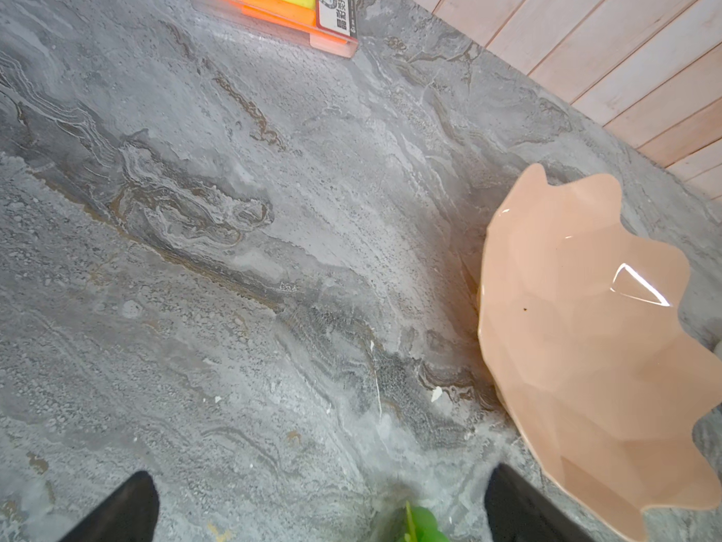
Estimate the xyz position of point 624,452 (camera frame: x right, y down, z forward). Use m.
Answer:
(0.201, 0.131, 0.287)

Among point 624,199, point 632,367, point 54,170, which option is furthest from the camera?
point 624,199

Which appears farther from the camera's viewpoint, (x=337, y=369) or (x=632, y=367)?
(x=632, y=367)

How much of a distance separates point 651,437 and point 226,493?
321 millimetres

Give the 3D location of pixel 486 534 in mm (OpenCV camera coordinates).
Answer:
(88, 175, 251)

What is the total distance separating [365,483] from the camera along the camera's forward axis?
221mm

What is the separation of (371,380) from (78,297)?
186mm

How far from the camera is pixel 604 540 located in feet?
0.97

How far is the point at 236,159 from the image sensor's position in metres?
0.24

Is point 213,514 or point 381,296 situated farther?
point 381,296

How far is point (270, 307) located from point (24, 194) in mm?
151

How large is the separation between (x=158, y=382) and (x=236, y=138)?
0.538ft

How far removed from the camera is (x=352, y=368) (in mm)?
239

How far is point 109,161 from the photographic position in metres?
0.20

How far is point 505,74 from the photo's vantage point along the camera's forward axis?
1.386 feet

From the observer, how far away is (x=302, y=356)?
0.23 metres

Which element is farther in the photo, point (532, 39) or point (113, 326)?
point (532, 39)

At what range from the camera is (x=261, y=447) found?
0.20 m

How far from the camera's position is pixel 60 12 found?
21.5cm

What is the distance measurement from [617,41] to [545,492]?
17.30 inches

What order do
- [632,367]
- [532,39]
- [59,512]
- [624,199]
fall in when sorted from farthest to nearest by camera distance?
1. [624,199]
2. [532,39]
3. [632,367]
4. [59,512]

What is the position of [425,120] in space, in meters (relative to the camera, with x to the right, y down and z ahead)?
(0.058, -0.131, 0.343)

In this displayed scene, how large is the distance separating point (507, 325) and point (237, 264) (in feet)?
0.72
